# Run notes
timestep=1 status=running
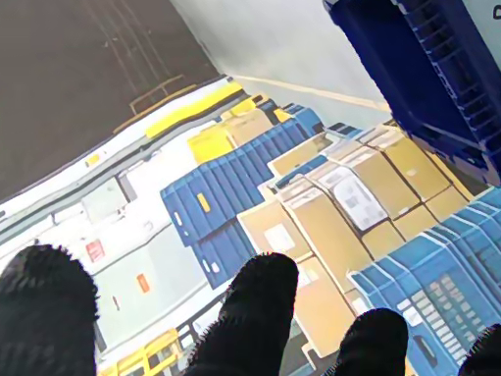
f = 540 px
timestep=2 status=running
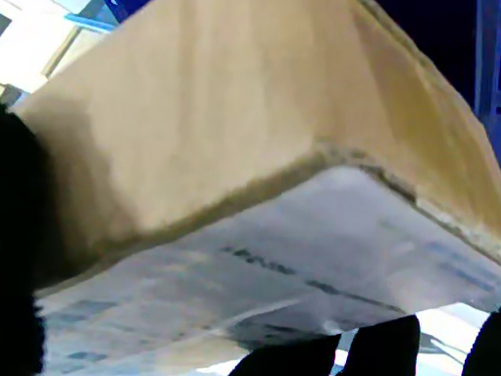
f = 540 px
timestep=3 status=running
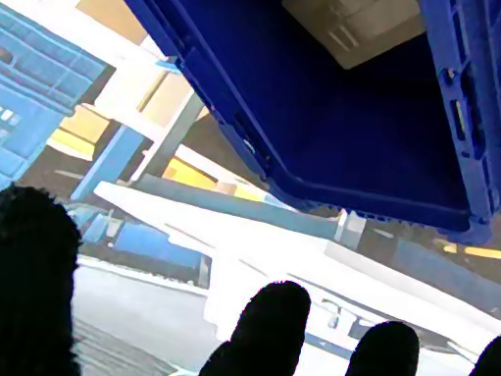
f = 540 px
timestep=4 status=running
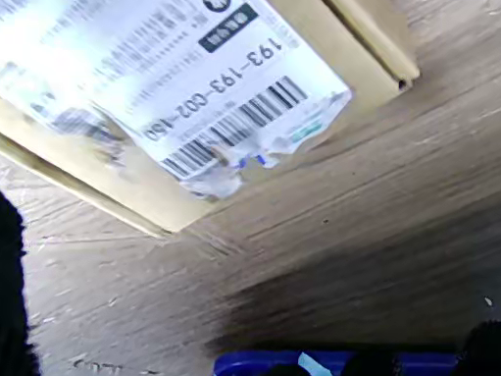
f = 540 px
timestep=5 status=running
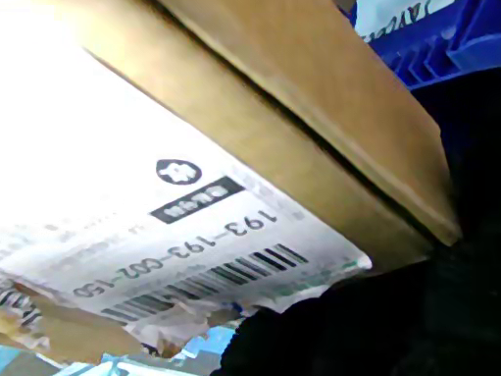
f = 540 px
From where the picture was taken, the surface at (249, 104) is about 7.2 cm away.
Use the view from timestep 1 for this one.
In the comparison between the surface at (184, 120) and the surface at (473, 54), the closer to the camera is the surface at (473, 54).
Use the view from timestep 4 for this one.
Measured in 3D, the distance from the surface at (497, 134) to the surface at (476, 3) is 6.3 cm.
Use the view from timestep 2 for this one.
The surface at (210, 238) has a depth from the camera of 7.9 cm.
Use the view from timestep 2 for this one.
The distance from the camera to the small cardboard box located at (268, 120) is 7.2 cm.
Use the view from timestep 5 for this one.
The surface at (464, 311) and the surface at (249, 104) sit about 4.8 cm from each other.
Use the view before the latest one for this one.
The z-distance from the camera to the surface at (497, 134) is 20.6 cm.
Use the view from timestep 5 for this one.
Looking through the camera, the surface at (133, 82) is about 7.1 cm away.
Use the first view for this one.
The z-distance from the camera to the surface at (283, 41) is 75.3 cm.
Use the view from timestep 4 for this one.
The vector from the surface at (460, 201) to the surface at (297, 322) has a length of 13.2 cm.
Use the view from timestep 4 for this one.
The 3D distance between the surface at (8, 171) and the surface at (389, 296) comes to 20.0 cm.
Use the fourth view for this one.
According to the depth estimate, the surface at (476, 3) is 16.4 cm from the camera.
